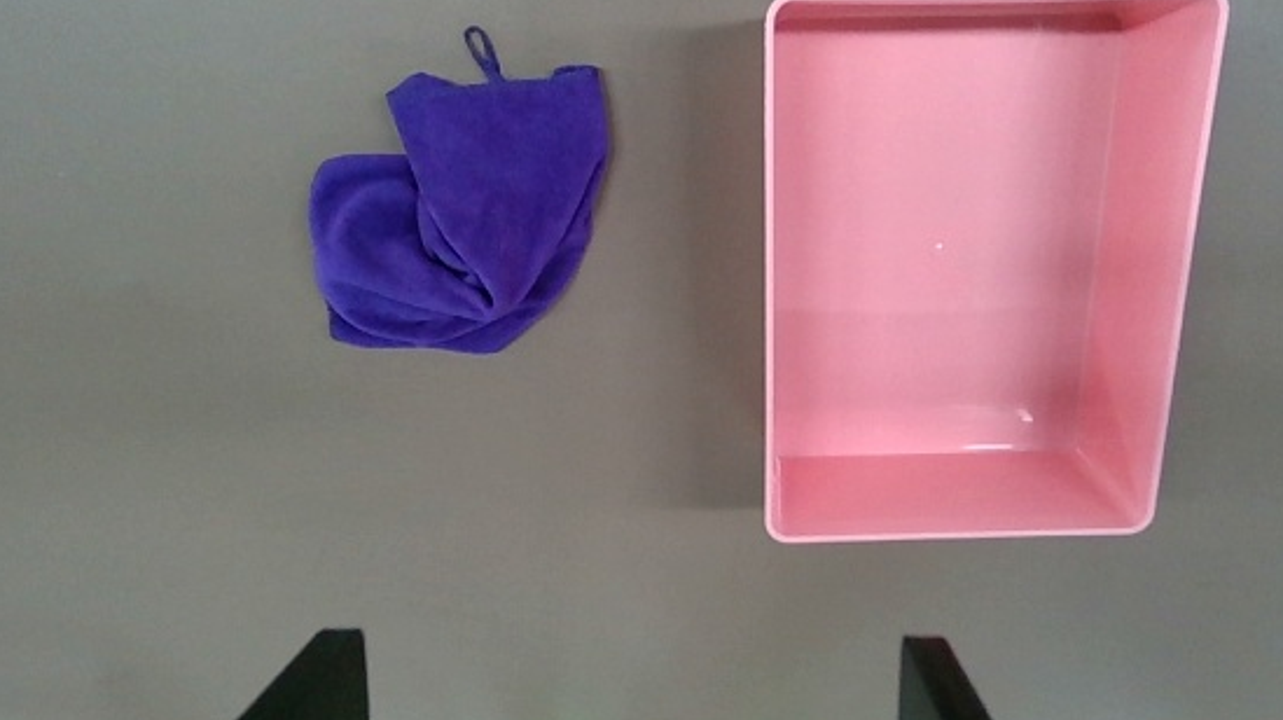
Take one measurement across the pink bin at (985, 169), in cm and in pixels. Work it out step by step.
Real size ≈ 25.0 cm
Edge pixels: (767, 264), (1188, 264)
Size in the image = 1188 - 767 = 421 px
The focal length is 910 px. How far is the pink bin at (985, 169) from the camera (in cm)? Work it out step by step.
Depth = focal length · real size / size in the image = 910 · 25.0 / 421 = 54.0 cm
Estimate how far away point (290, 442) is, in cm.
64.7
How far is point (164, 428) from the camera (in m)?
0.642
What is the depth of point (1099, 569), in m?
0.680
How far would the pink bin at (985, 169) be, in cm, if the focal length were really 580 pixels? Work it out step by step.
Depth = focal length · real size / size in the image = 580 · 25.0 / 421 = 34.4 cm
